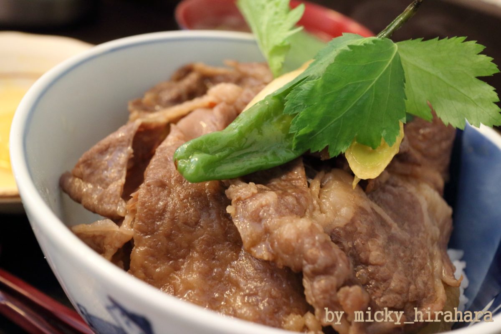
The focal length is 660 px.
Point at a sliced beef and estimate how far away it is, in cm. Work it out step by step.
Location: (205, 239)
Edge pixels: (155, 153), (271, 325)
Apparent size = sqrt((271 - 155)**2 + (325 - 153)**2) = 207 px
Real size ~ 5.6 cm
Depth = focal length * real size / apparent size = 660 * 5.6 / 207 = 17.9 cm
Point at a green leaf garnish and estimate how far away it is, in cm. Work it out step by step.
Location: (350, 100)
Edge pixels: (294, 145), (400, 61)
Apparent size = sqrt((400 - 294)**2 + (145 - 61)**2) = 135 px
Real size ~ 3.6 cm
Depth = focal length * real size / apparent size = 660 * 3.6 / 135 = 17.6 cm
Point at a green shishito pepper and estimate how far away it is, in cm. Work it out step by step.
Location: (253, 132)
Edge pixels: (190, 181), (369, 38)
Apparent size = sqrt((369 - 190)**2 + (181 - 38)**2) = 229 px
Real size ~ 6.2 cm
Depth = focal length * real size / apparent size = 660 * 6.2 / 229 = 17.9 cm
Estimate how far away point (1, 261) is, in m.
0.23
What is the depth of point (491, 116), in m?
0.19
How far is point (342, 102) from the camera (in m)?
0.18
